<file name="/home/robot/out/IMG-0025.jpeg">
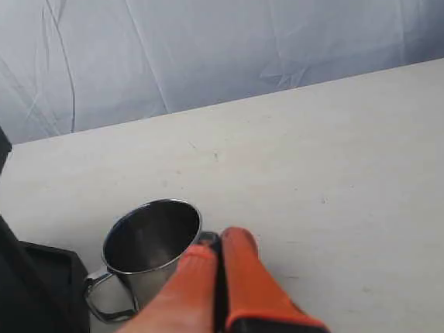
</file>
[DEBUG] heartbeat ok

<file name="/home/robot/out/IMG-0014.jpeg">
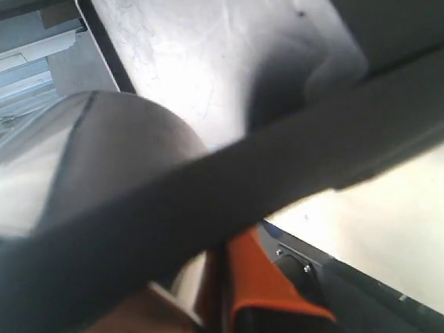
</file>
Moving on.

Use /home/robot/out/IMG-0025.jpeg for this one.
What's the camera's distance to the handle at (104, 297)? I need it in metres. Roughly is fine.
Around 0.38 m.
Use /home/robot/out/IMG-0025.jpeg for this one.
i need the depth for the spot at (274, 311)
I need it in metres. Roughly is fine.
0.07 m from the camera.
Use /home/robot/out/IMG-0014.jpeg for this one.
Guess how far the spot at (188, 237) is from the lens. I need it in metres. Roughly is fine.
That's 0.08 m.
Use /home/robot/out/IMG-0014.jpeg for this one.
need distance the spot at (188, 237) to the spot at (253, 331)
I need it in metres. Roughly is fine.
That's roughly 0.02 m.
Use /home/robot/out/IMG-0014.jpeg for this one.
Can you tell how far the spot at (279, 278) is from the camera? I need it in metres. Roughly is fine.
0.09 m, roughly.
